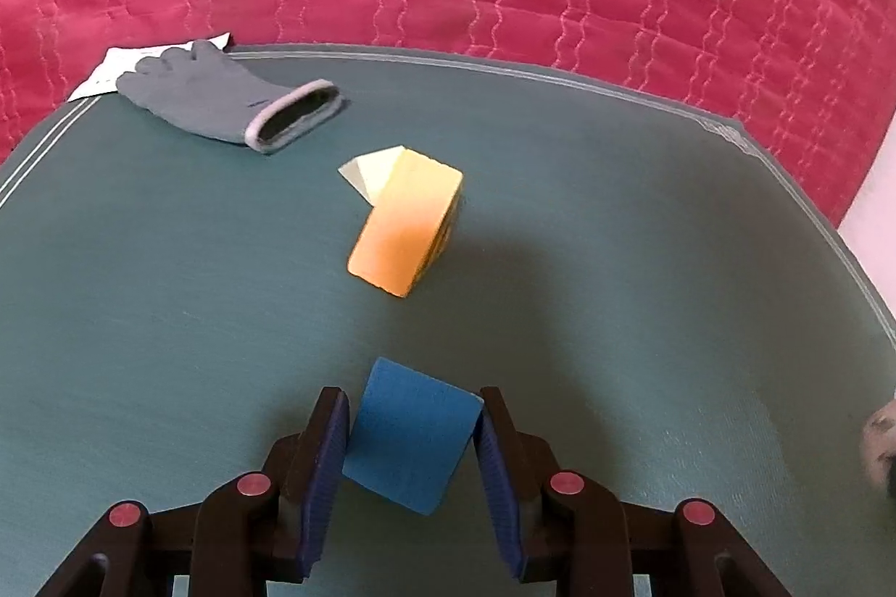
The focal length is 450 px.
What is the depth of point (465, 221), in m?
0.23
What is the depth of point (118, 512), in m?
0.06
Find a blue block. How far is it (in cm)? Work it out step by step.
Pixel: (413, 422)
Edge pixels: (357, 415), (459, 459)
Apparent size = sqrt((459 - 357)^2 + (459 - 415)^2) = 111 px
Real size: about 2.9 cm
Depth = focal length * real size / apparent size = 450 * 2.9 / 111 = 11.8 cm
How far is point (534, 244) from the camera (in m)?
0.22
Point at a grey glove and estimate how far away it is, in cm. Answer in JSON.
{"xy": [200, 88], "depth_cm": 27.1}
